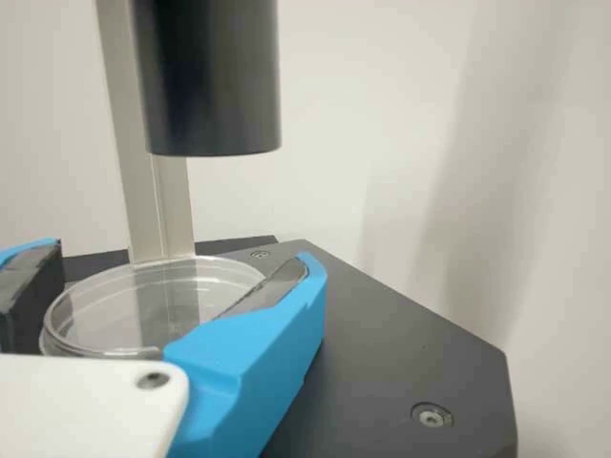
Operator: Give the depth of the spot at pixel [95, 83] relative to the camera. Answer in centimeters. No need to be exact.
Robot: 70 cm.
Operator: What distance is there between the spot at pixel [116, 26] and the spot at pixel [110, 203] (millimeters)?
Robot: 584 mm.
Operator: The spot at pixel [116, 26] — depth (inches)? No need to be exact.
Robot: 9 in.
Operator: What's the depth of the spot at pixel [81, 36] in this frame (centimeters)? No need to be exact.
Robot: 67 cm.
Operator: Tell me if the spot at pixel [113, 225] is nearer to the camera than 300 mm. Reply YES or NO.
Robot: NO.
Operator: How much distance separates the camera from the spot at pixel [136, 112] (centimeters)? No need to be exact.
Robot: 24 cm.
